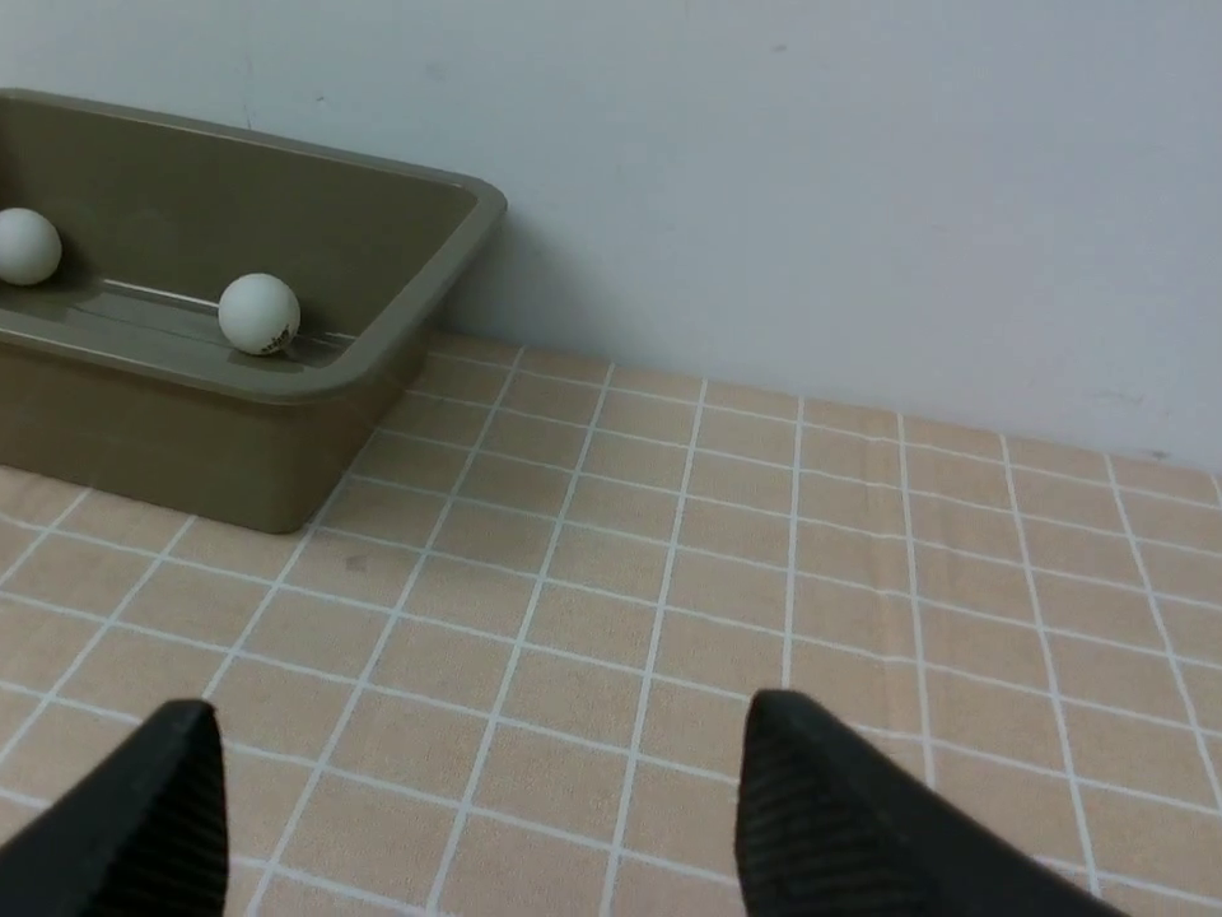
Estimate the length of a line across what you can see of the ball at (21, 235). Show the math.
Physical size ≈ 3.9 cm
Endpoints: (21, 208), (21, 284)
Size in pixels = 284 - 208 = 76 px
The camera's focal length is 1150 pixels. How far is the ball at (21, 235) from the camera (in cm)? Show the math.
Distance from the camera = focal length × physical size / size in pixels = 1150 × 3.9 / 76 = 59.0 cm
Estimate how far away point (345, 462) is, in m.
0.494
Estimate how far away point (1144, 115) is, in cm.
48.2
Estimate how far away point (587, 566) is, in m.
0.464
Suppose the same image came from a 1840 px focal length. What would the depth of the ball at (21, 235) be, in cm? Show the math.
Distance from the camera = focal length × physical size / size in pixels = 1840 × 3.9 / 76 = 94.4 cm
